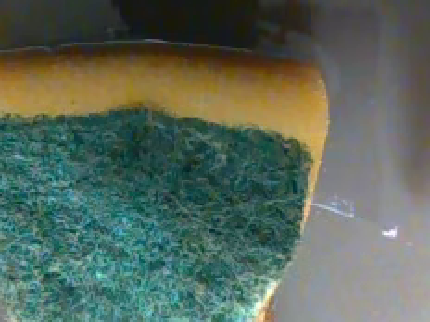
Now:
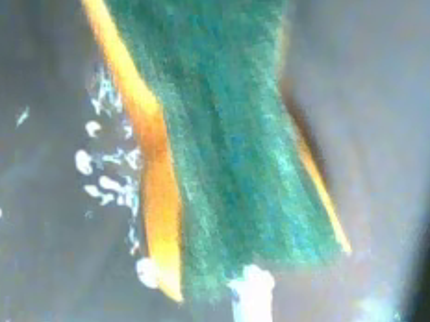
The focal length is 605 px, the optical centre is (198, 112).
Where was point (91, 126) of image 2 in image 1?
hidden
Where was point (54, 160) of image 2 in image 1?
hidden
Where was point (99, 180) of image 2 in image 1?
hidden
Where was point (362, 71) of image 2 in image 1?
out of view
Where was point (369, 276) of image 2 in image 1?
out of view
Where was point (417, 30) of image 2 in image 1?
out of view
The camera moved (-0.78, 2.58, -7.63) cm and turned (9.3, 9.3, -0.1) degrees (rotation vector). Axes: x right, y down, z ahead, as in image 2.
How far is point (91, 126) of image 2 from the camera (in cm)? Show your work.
Match in image 1: hidden, so can't triangulate
Depth ≈ 17.9 cm
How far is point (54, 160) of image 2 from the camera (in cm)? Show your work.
Match in image 1: hidden, so can't triangulate
Depth ≈ 18.0 cm
